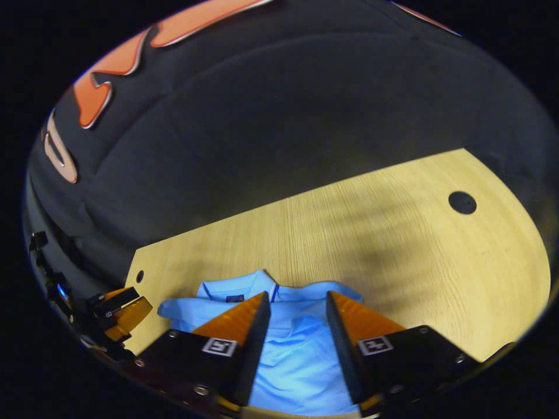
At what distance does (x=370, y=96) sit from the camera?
179mm

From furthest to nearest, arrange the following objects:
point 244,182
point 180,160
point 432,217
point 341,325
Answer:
point 244,182 → point 180,160 → point 432,217 → point 341,325

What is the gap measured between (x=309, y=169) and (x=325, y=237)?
0.12 m

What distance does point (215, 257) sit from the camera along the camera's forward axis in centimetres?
33.5

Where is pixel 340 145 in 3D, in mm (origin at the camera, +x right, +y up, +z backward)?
(89, 109, -252)

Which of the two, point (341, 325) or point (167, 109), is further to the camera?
point (167, 109)

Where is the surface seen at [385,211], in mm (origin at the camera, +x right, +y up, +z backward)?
(157, -3, -247)

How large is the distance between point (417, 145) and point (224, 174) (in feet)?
1.11

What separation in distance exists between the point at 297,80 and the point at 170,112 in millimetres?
171

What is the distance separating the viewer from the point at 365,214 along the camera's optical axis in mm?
260

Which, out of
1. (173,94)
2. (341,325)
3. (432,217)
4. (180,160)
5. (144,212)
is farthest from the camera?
(144,212)

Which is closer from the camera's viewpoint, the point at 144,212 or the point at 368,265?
the point at 368,265

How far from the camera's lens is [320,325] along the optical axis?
0.557ft

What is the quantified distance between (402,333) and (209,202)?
369 mm

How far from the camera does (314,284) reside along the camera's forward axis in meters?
0.22

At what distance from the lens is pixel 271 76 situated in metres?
0.16

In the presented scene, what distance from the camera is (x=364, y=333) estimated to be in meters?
0.07

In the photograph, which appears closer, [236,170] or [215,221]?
[236,170]

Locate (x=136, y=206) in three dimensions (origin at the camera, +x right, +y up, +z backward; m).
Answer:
(-0.342, 0.012, -0.349)

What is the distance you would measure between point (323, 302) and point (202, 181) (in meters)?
0.28

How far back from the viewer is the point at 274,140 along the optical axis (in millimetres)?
246

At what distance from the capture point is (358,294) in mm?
188

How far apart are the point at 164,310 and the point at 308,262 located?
0.31 meters
